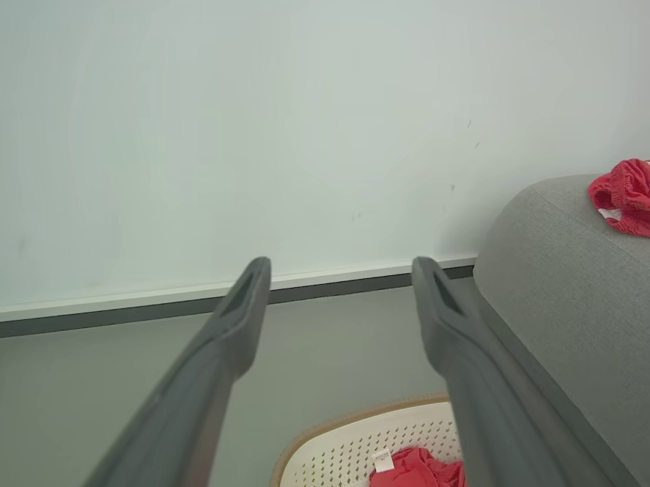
How far away does point (393,450) sit from the point where this was shot? No need to be exact. Answer in a sentence.
Answer: Relative to the camera, point (393,450) sits at a depth of 0.48 m.
Tell me how far into the scene point (190,308) sits, measured from the camera. No need to be exact. Answer in a sentence.
Answer: The depth of point (190,308) is 0.70 m.
Compute the depth of point (312,334) in camera coordinates. No need to be exact. Answer in a sentence.
Answer: Measured from the camera, point (312,334) is 0.70 m away.
